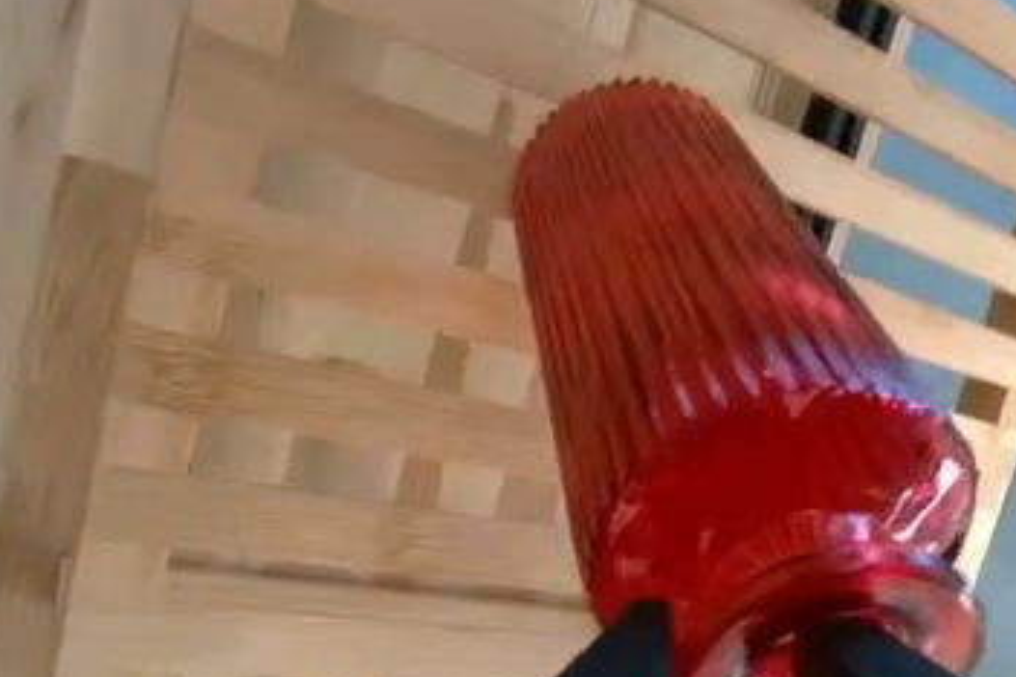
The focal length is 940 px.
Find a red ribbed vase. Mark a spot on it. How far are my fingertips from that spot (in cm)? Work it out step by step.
Where the fingertips would meet: at (737, 636), depth ≈ 10.9 cm
Red ribbed vase: at (713, 389), depth ≈ 10.9 cm
Forward = object depth − fingertip depth = 10.9 − 10.9 = 0.0 cm
Right of the fingertips ≈ -0.3 cm
Down from the fingertips ≈ -2.9 cm
Total distance = √(forward² + right² + down²) = √(0.0² + (-0.3)² + (-2.9)²) = 2.9 cm
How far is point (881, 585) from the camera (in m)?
0.097
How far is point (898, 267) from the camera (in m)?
0.262
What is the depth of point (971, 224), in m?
0.264
